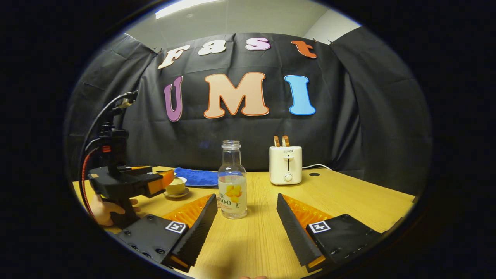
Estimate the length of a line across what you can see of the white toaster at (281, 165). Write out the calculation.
Actual span ≈ 12.7 cm
Opposite edges: (269, 165), (302, 165)
Apparent span = 302 - 269 = 33 px
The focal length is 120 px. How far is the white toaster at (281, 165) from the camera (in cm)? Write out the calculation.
Distance = focal length × actual span / apparent span = 120 × 12.7 / 33 = 46.2 cm
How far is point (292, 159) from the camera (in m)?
0.430
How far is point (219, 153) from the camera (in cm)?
70.5
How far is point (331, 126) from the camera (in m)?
0.636
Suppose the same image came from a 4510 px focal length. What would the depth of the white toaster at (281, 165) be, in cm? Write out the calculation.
Distance = focal length × actual span / apparent span = 4510 × 12.7 / 33 = 1735.7 cm
